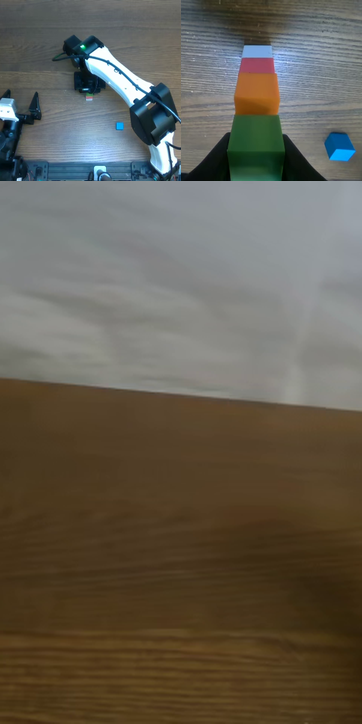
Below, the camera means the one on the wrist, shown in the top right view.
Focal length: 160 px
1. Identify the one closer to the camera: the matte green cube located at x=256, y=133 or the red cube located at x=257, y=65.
The matte green cube, I think.
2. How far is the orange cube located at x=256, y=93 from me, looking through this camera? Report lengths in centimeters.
It's 9.8 cm away.
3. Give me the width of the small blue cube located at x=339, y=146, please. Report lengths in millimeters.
About 34 mm across.
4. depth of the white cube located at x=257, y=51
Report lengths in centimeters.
14.1 cm from the camera.
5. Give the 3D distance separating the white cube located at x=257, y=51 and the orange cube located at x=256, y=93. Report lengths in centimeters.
Straight line: 5.6 cm.
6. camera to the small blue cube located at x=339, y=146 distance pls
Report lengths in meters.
Roughly 0.214 m.
